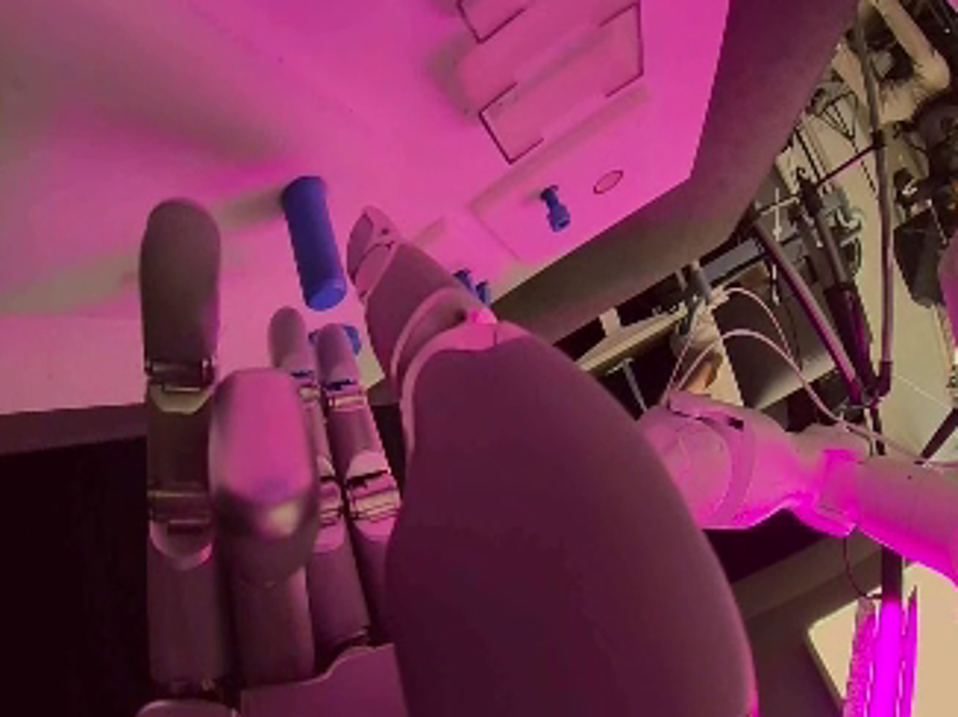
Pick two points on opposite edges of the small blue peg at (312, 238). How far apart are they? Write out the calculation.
Physical size ≈ 4.6 cm
Edges: (299, 177), (328, 309)
Apparent size = √((328 - 299)² + (309 - 177)²) = 135 px
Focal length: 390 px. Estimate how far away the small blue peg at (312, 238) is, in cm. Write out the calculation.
Depth = focal length · physical size / apparent size = 390 · 4.6 / 135 = 13.3 cm
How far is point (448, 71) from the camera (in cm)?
12.5
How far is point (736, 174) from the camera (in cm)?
32.6
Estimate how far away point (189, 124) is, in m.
0.096
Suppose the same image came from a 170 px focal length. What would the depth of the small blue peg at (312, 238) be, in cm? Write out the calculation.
Depth = focal length · physical size / apparent size = 170 · 4.6 / 135 = 5.8 cm
